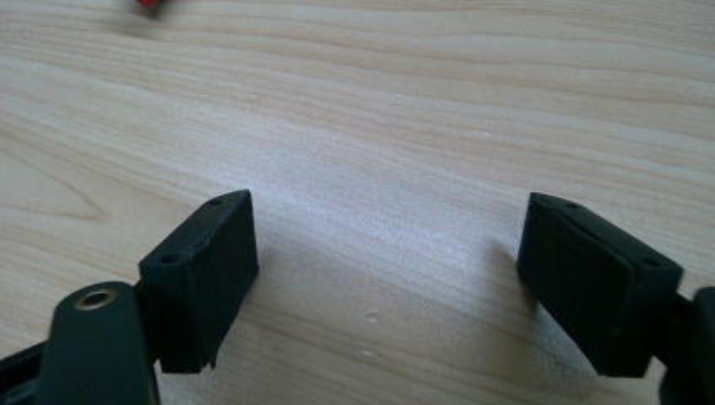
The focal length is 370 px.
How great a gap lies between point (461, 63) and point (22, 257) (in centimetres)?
15.7

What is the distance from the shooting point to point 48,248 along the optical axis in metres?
0.105

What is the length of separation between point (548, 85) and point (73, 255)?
0.168 m

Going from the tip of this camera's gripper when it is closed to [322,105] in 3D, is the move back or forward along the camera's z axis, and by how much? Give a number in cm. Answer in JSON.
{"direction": "forward", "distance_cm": 1.9}

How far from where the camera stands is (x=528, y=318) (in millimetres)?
98

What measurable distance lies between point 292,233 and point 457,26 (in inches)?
4.38

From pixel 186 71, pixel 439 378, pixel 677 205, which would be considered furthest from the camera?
pixel 186 71

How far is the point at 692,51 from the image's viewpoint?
0.146m

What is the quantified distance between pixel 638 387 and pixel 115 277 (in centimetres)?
13.2

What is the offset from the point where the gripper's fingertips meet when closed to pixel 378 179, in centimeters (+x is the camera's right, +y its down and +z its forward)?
(-0.2, -1.4, 0.5)

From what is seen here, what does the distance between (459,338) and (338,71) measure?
3.98 inches

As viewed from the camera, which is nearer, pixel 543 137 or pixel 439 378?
pixel 439 378

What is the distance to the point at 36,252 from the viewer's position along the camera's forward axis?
0.105m

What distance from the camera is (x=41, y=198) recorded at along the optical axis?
11.3 centimetres

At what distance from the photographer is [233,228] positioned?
78 mm

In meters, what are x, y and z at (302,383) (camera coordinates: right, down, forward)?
(-0.013, 0.045, 0.090)

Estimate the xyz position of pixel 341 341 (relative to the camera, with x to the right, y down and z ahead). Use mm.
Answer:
(-4, 36, 95)

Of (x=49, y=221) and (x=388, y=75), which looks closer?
(x=49, y=221)

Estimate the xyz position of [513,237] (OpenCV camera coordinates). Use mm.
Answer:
(46, 10, 109)

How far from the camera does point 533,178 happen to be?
0.118 meters

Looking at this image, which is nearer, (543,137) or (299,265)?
(299,265)

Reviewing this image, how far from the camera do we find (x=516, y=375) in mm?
91

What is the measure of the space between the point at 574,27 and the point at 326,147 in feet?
0.390

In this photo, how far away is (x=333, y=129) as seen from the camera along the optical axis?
12.6 cm

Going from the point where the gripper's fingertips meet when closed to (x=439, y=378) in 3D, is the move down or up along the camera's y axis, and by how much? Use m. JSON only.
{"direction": "down", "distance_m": 0.037}

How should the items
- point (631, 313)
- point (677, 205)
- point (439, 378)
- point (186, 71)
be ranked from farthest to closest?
point (186, 71) → point (677, 205) → point (439, 378) → point (631, 313)

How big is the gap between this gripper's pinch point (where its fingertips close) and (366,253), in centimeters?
1.2
